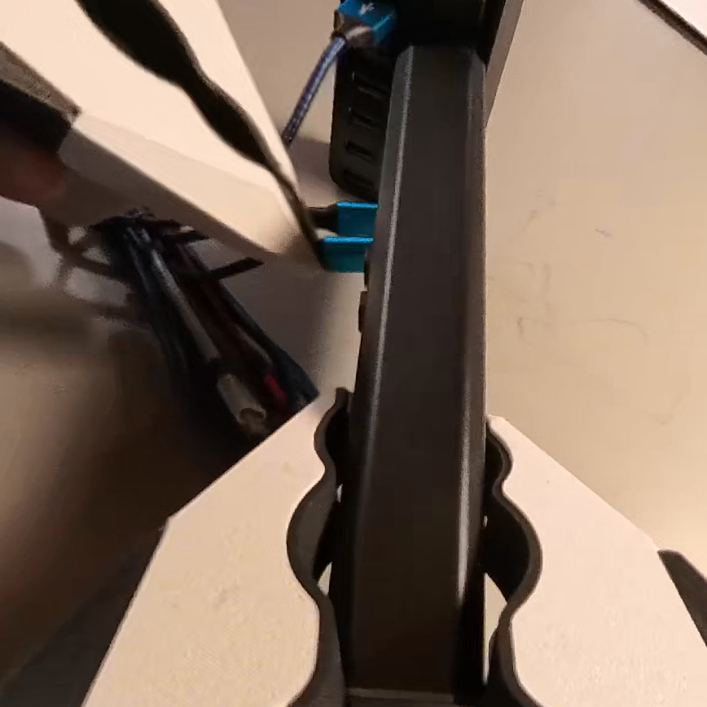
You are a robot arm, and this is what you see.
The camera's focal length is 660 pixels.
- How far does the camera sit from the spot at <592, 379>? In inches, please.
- around 9 in
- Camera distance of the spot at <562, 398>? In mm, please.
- around 222 mm
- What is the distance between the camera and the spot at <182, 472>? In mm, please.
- around 193 mm
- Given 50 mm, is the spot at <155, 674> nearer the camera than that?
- no
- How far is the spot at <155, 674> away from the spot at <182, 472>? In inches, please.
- around 5 in
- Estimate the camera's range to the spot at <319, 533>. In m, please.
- around 0.10 m
